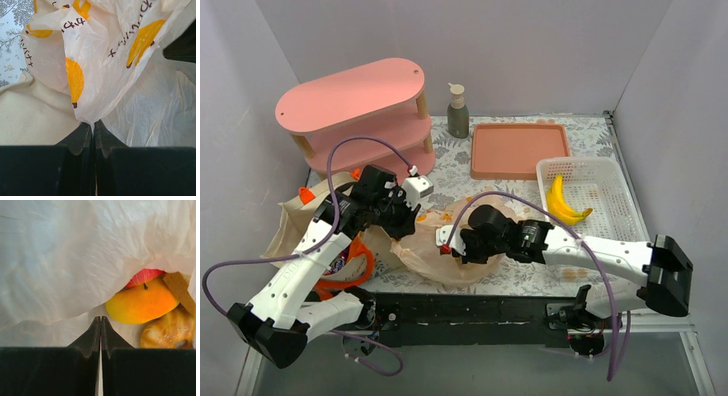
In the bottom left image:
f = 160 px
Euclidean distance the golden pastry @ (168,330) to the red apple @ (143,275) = 98 millimetres
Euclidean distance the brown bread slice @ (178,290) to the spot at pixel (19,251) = 241 millimetres
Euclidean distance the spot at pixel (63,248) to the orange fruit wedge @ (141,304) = 128 millimetres
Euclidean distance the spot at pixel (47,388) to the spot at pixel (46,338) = 246 millimetres
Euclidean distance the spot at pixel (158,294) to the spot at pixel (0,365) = 225 millimetres
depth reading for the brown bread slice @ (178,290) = 226 millimetres
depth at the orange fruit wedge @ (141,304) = 226 millimetres
